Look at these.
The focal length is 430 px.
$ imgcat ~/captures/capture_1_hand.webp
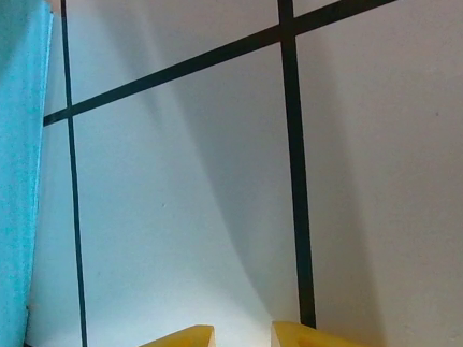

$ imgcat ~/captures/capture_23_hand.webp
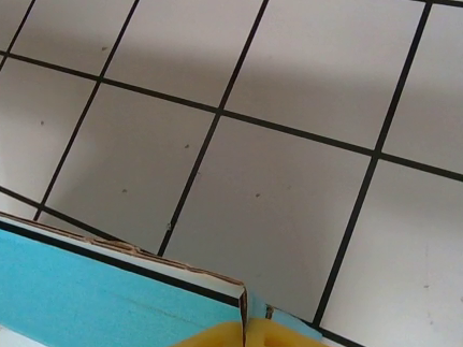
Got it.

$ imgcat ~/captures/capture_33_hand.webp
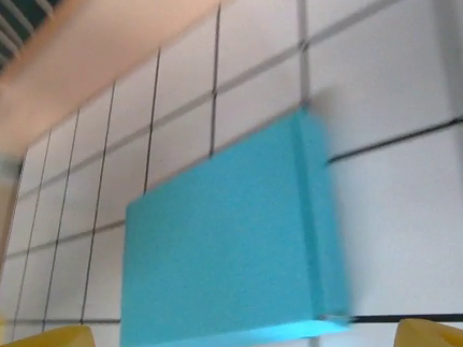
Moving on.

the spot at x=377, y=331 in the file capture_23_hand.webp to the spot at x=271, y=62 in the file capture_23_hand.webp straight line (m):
0.17
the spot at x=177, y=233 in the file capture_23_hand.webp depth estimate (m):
0.26
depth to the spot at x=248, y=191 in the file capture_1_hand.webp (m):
0.10
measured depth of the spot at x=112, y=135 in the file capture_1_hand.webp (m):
0.14
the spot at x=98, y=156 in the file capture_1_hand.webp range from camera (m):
0.15
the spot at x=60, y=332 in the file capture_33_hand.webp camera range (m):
0.08
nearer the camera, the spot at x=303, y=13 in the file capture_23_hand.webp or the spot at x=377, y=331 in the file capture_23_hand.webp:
spot at x=377, y=331 in the file capture_23_hand.webp
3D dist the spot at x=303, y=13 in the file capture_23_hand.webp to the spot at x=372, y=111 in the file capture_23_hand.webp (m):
0.08
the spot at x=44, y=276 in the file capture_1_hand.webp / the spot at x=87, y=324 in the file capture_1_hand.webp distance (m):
0.04
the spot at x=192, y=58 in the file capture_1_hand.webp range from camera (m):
0.12
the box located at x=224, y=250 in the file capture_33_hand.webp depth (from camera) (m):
0.29
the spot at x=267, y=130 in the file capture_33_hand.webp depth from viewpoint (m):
0.29
